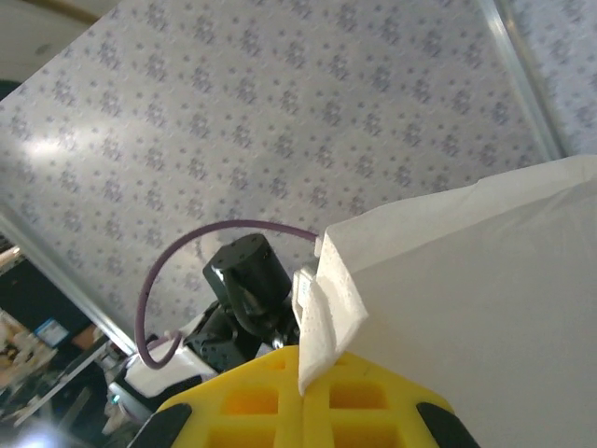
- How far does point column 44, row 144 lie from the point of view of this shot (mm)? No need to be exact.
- 718 mm
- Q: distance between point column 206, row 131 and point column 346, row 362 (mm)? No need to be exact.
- 712 mm
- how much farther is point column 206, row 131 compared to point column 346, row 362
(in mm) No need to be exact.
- 649 mm
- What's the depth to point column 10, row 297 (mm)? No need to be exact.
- 901 mm
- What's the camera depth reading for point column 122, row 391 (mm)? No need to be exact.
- 488 mm
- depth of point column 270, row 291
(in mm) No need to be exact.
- 343 mm
